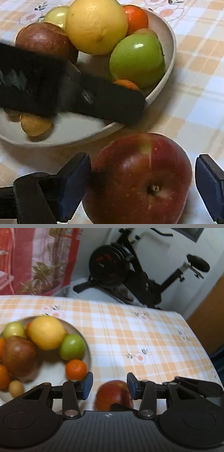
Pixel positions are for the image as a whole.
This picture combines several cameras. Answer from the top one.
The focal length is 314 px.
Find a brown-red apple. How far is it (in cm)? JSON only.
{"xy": [45, 42], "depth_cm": 27.1}
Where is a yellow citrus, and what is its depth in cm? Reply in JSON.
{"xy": [97, 24], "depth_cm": 25.8}
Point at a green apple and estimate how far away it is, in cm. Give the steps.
Location: (137, 59)
Opposite edges: (114, 48), (165, 66)
Apparent size = sqrt((165 - 114)**2 + (66 - 48)**2) = 54 px
True size ~ 4.4 cm
Depth = focal length * true size / apparent size = 314 * 4.4 / 54 = 25.6 cm
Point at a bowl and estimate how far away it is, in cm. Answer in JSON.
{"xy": [170, 47], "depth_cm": 28.0}
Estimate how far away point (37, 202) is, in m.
0.08
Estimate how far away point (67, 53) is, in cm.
27.8
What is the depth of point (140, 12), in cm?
30.9
